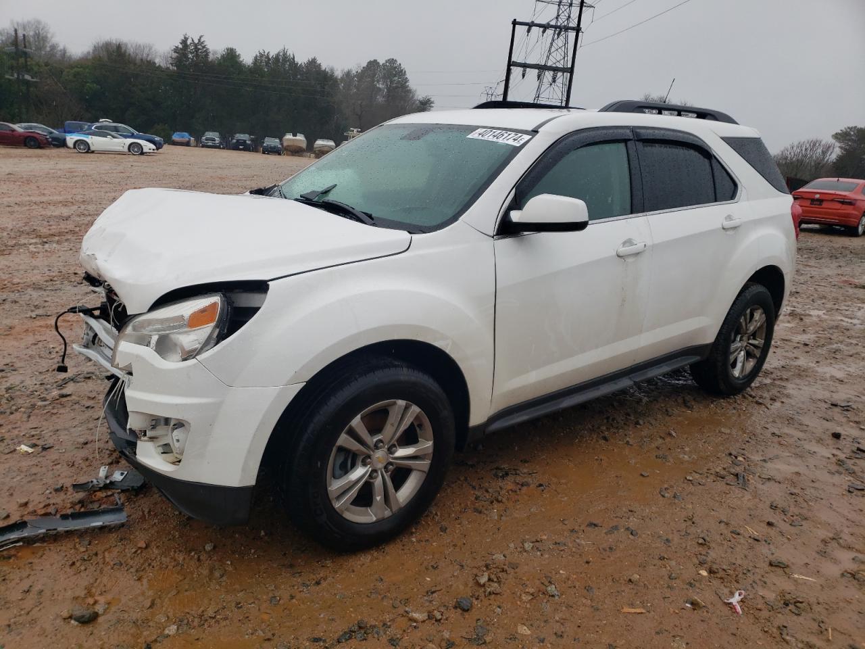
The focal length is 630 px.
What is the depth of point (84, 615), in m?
2.33
